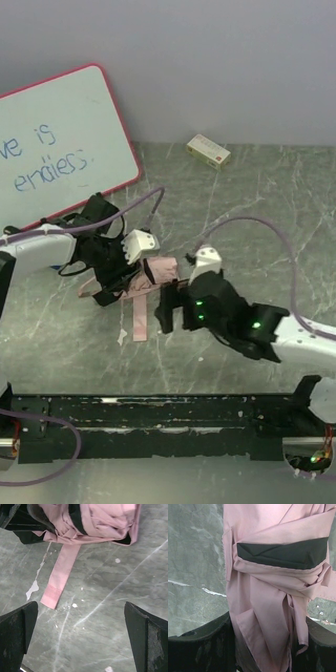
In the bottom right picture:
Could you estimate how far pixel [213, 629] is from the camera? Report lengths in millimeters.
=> 88
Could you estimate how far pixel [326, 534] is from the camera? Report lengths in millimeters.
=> 78
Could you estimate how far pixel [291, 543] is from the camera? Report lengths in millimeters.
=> 75
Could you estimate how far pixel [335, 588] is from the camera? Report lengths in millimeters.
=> 143
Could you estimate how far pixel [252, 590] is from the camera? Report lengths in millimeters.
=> 86
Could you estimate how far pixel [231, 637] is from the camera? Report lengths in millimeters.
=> 98
